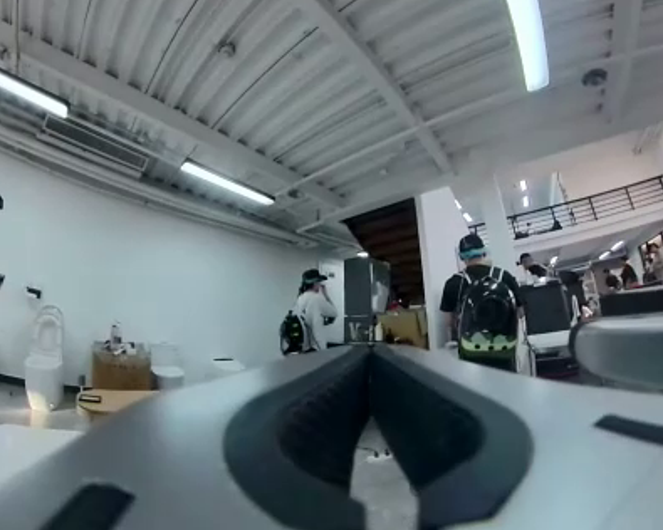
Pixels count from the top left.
Which is at a greater distance from the camera, the spot at (143, 250) or the spot at (509, 150)?
The spot at (143, 250).
Say the depth of the spot at (497, 210). In m, please. Roughly is fine.
About 2.2 metres.
How far from the camera would you say the spot at (370, 49) is? In m, please. Roughly is fine.
About 1.4 metres.
the camera and the spot at (324, 51) less than 0.8 metres apart? Reply YES or NO.
NO.
How far are the spot at (143, 250) and the spot at (324, 51) from each other? In m, please. Roughly is fine.
About 3.2 metres.
Depth comparison between the spot at (160, 247) and the spot at (450, 51): which is farther?
The spot at (160, 247).
